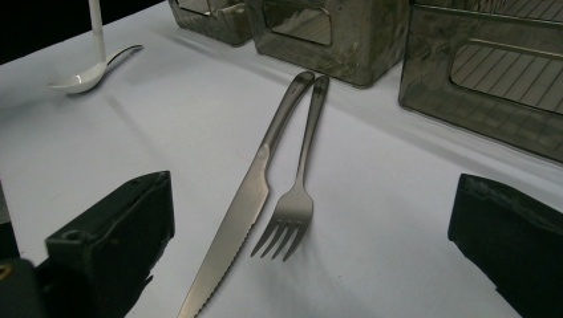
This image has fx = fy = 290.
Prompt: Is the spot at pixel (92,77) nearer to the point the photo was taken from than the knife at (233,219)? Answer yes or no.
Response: No

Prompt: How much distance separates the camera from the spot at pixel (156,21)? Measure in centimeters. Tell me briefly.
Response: The estimated depth of the spot at pixel (156,21) from the camera is 46.9 centimeters.

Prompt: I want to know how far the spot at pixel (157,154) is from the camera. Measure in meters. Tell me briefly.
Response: The spot at pixel (157,154) is at a depth of 0.237 meters.

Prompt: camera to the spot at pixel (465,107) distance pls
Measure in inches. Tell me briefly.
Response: The spot at pixel (465,107) appears at a camera distance of 7.4 inches.

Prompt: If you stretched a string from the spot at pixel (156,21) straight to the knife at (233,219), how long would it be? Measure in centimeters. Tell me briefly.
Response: Going straight from the spot at pixel (156,21) to the knife at (233,219) covers 42.9 centimeters.

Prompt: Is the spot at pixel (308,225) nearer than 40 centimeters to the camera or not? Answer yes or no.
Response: Yes

